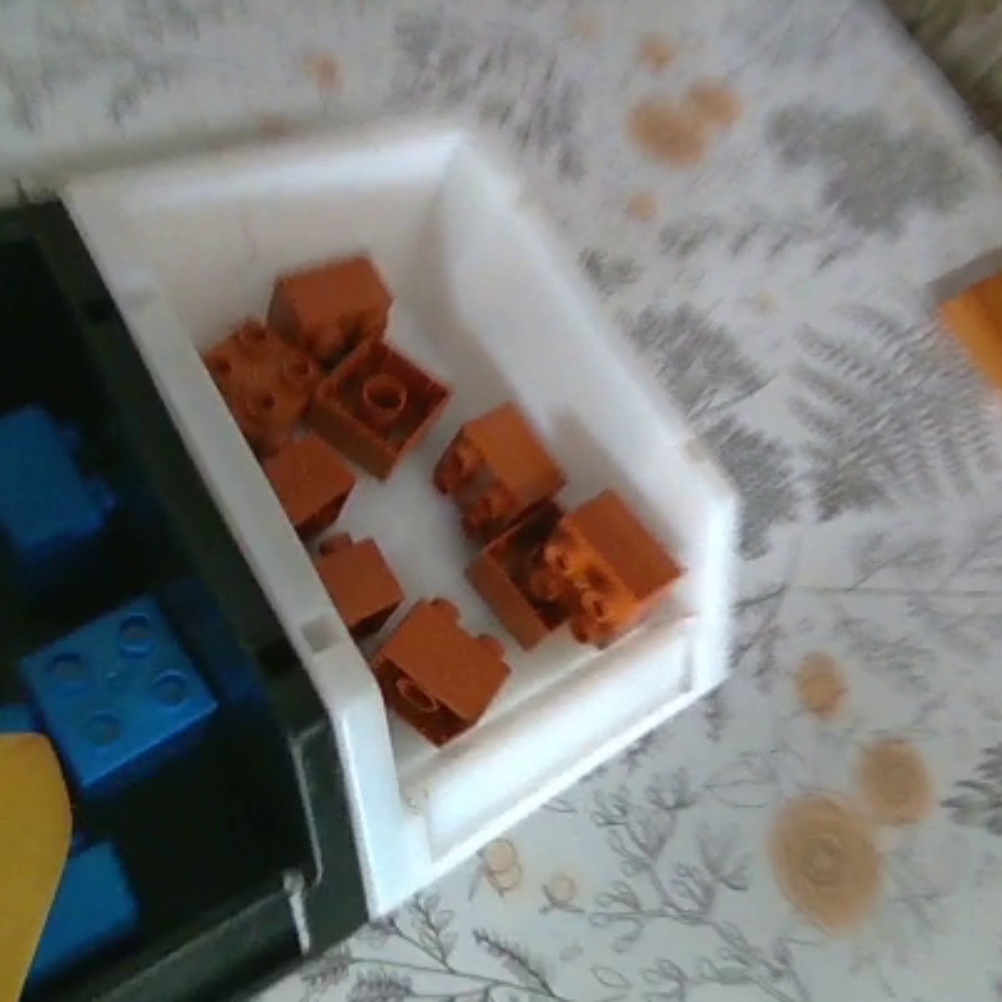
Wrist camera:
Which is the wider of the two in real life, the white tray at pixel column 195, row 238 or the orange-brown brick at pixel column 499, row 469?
the white tray
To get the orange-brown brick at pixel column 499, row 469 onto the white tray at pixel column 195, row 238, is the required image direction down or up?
up
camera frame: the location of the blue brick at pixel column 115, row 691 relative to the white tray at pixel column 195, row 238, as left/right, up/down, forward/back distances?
left 0.004 meters, down 0.108 meters, back 0.040 meters
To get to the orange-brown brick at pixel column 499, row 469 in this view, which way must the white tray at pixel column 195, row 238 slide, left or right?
right
